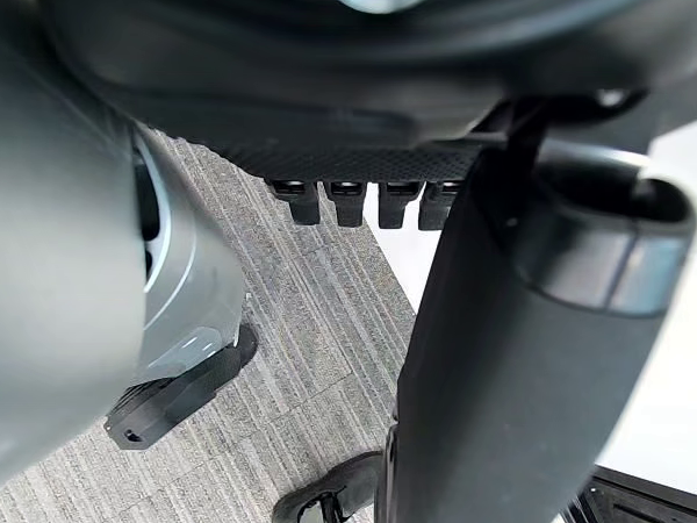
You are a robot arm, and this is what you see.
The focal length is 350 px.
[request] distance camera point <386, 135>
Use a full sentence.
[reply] From where the picture was taken, point <386, 135> is about 54 millimetres away.
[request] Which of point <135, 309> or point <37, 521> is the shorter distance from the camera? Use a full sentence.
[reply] Looking at point <135, 309> and point <37, 521>, what sits nearer the lens is point <135, 309>.
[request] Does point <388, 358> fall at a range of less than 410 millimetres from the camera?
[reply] no
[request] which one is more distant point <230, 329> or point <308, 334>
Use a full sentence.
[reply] Of point <230, 329> and point <308, 334>, the more remote from the camera is point <308, 334>.
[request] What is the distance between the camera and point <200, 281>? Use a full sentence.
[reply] Looking through the camera, point <200, 281> is about 131 millimetres away.
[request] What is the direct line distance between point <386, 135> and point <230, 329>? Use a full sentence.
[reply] The real-world distance between point <386, 135> and point <230, 329> is approximately 205 millimetres.
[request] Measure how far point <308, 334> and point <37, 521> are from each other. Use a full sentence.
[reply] A string stretched from point <308, 334> to point <37, 521> would measure 436 millimetres.
